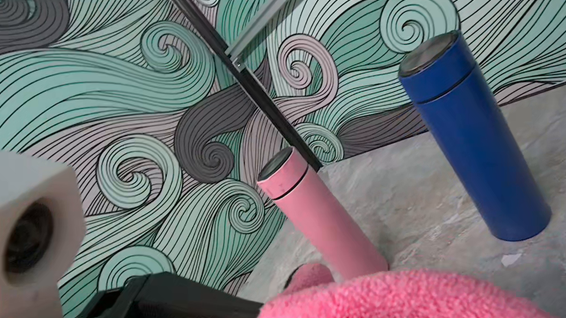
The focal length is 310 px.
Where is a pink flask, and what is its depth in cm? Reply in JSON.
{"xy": [290, 182], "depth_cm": 38.5}
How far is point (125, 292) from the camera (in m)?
0.14
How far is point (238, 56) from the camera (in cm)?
83.2
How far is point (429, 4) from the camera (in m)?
0.56
